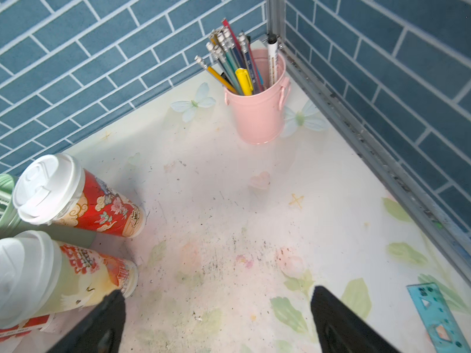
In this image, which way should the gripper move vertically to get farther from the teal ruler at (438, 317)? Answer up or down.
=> up
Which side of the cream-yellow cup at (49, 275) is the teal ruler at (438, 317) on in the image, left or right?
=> right
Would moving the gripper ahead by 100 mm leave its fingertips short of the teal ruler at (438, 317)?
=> no
